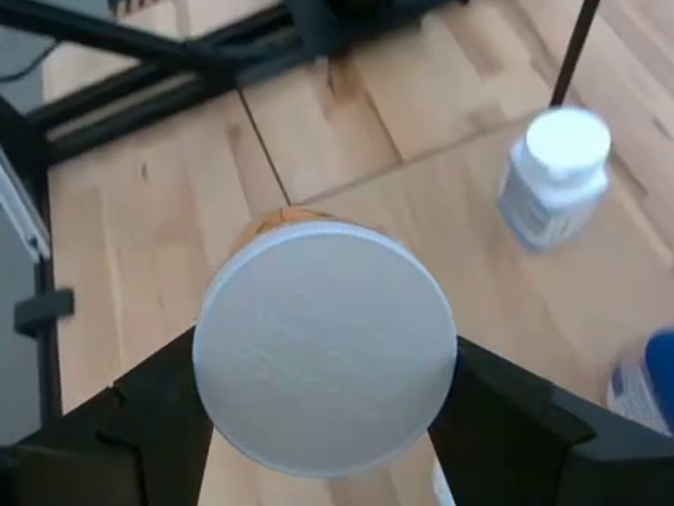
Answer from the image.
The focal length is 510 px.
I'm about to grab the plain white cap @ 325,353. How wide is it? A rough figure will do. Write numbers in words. five centimetres
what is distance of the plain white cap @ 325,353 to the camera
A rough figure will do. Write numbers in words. eight centimetres
